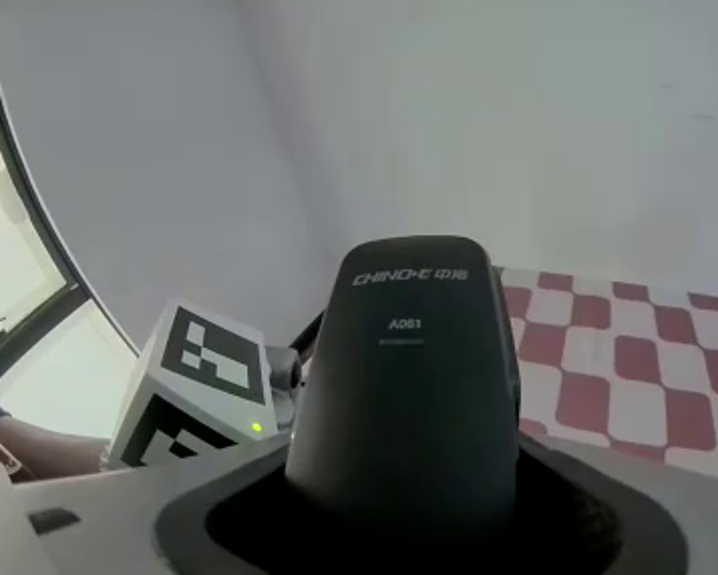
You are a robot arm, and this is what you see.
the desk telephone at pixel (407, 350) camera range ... 8.4 cm.
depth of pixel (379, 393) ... 7.7 cm.
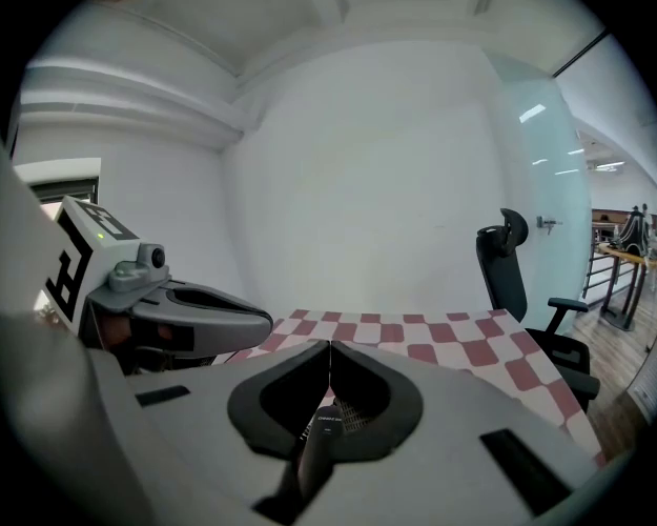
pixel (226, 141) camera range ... 105.9 cm.
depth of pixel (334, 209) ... 100.8 cm.
